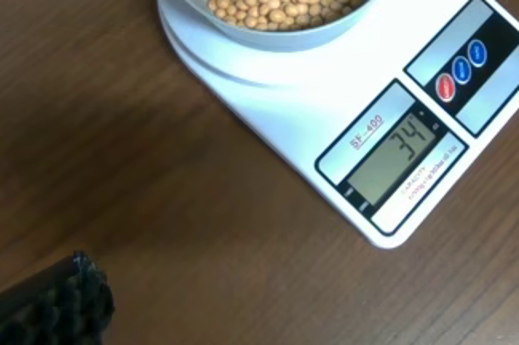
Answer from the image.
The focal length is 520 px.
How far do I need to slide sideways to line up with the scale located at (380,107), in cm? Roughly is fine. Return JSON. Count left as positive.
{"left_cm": -3}
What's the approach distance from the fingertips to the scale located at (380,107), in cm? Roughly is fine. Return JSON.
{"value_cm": 18}
